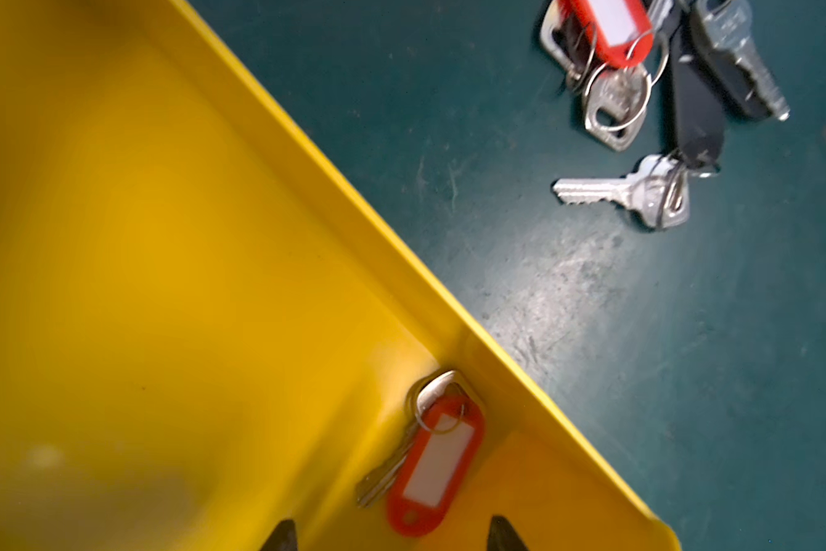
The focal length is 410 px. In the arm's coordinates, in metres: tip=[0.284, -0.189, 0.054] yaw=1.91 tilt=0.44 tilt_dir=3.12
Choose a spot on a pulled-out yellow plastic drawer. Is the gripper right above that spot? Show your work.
Pulled-out yellow plastic drawer: pixel (127, 328)
Spot straight below the gripper: (372, 437)
Gap right in the picture ≈ -0.073 m
Gap up in the picture ≈ 0.035 m
Picture right, in the arm's axes = (cos(yaw), sin(yaw)) = (cos(1.91), sin(1.91)) = (-0.333, 0.943)
Picture up, in the arm's axes = (-sin(yaw), cos(yaw)) = (-0.943, -0.333)
Move = gap right × picture right + gap up × picture up = -0.073 × (-0.333, 0.943) + 0.035 × (-0.943, -0.333) = (-0.009, -0.080) m
Goal = tip + move = (0.284, -0.189) + (-0.009, -0.080) = (0.275, -0.269) m
Length of the move = √((-0.009)² + (-0.080)²) = 0.081 m
Lined up (within 0.02 m)? 0.081 ≥ 0.02, so no
